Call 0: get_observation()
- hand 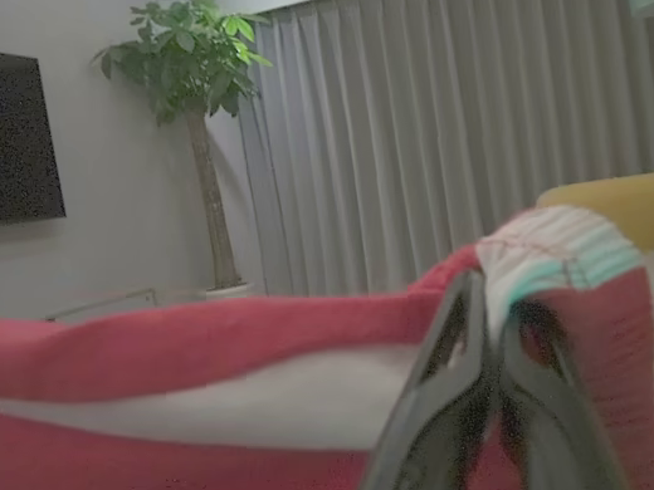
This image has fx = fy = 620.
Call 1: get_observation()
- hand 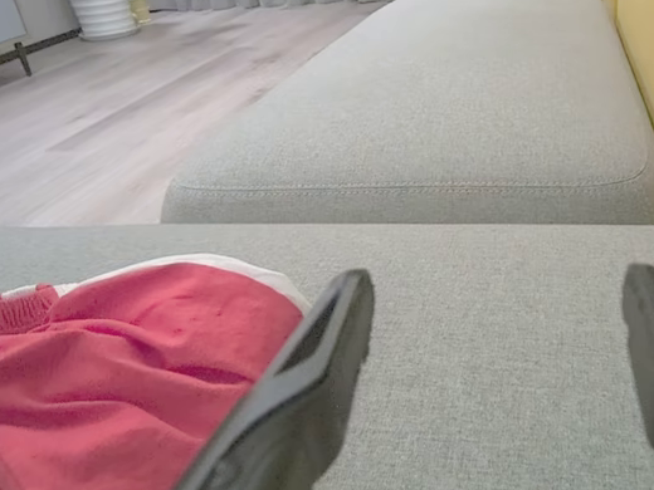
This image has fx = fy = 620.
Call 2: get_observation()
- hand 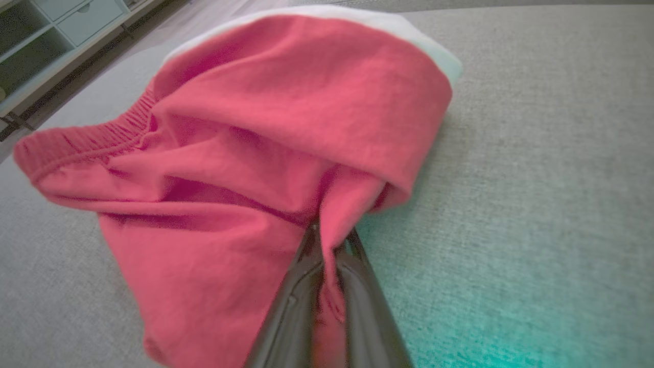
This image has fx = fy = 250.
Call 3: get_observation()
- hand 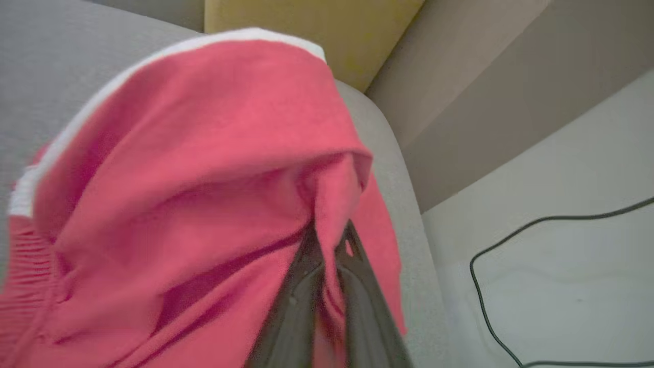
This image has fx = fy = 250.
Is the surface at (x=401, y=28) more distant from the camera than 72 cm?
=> No.
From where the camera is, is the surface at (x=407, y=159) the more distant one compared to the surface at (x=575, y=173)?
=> Yes.
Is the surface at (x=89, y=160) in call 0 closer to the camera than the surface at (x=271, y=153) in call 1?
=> No.
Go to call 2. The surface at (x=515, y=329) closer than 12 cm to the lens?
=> Yes.
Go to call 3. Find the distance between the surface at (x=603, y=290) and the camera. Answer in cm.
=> 27
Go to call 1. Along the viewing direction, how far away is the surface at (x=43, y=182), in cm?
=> 179
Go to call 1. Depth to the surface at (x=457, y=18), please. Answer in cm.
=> 114
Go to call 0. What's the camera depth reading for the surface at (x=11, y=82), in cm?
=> 309
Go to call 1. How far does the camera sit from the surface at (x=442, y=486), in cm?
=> 25
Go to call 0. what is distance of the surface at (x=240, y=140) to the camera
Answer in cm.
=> 452
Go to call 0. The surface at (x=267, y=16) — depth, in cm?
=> 435
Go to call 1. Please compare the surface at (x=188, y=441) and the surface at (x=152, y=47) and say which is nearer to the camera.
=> surface at (x=188, y=441)
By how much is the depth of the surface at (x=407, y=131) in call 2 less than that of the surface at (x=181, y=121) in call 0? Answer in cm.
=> 392
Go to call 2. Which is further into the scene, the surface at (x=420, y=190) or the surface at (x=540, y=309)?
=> surface at (x=420, y=190)
